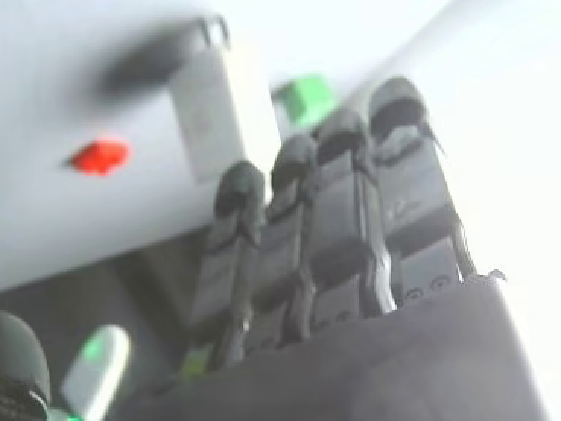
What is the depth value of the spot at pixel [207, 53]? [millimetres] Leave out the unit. 292
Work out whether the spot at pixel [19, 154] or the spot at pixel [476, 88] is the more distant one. spot at pixel [476, 88]
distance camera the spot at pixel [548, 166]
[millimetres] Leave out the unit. 528
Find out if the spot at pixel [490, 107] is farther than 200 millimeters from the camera yes
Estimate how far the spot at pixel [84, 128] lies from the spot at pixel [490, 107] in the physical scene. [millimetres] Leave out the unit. 402
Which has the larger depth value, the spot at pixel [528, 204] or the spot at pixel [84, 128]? spot at pixel [528, 204]
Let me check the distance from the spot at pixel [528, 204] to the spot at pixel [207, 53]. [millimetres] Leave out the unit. 408
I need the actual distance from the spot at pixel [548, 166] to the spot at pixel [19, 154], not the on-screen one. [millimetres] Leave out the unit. 489
